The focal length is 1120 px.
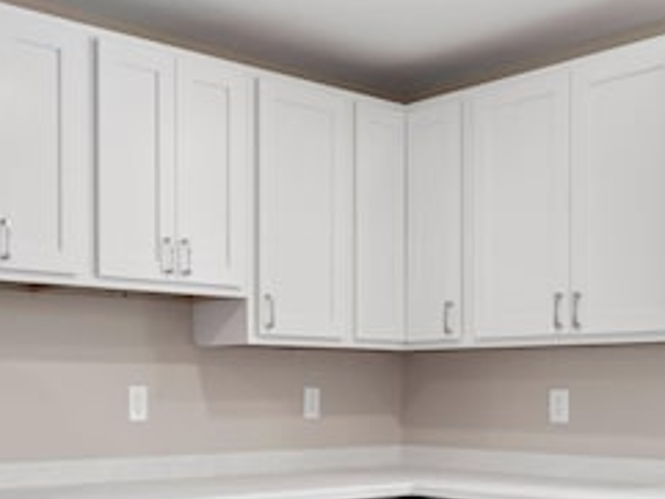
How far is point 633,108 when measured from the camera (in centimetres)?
350

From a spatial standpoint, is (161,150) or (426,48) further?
(426,48)

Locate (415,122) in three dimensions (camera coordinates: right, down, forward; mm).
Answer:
(294, -451, 4162)

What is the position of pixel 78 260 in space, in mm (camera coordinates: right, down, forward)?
(-726, 32, 3161)

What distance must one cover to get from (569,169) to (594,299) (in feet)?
1.39

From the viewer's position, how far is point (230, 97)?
11.9ft

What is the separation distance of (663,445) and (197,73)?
1.91m

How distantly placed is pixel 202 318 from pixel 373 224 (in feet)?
2.36

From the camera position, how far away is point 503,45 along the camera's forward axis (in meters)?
4.05

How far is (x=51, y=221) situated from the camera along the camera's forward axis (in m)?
3.11

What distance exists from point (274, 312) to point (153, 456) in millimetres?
625

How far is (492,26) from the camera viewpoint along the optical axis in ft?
12.6

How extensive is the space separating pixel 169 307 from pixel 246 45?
3.16ft

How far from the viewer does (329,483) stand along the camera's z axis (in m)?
3.42

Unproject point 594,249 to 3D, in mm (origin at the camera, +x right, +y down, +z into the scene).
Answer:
(811, 8, 3558)

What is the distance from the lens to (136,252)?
3304 millimetres

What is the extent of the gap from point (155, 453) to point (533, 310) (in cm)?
133

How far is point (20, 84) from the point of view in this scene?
308 cm

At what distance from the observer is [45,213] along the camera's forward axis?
3101 mm
